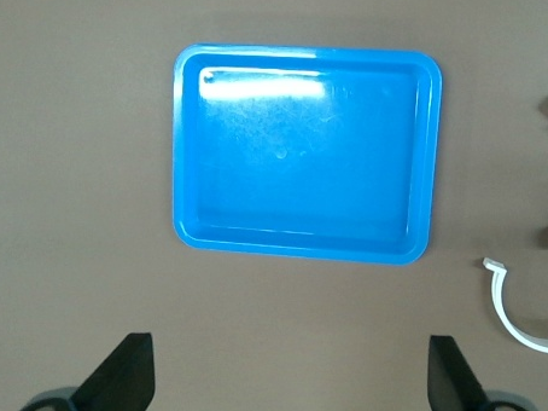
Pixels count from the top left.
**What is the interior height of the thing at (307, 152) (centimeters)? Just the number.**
2.8

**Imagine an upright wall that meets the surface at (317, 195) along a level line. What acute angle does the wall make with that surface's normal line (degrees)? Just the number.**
1

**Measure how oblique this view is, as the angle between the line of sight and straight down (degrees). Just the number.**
16

